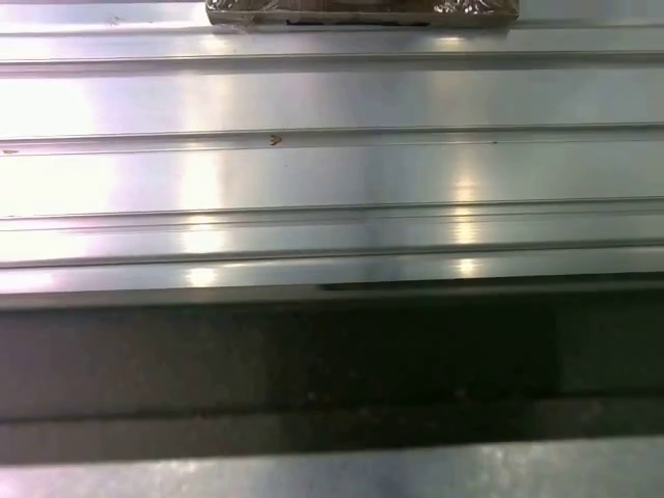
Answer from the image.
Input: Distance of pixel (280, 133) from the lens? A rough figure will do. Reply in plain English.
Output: I'd estimate 0.21 meters.
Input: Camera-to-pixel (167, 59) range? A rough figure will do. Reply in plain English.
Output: Estimated at 0.21 meters.
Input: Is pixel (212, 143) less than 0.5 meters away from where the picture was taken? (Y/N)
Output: Y
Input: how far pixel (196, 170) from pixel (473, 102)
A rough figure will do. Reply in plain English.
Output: Just about 0.15 meters.
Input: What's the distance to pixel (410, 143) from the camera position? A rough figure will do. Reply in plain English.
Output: Roughly 0.22 meters.
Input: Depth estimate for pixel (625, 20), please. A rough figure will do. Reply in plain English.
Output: Depth: 0.22 meters.
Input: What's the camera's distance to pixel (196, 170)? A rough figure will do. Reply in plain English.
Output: About 0.21 meters.
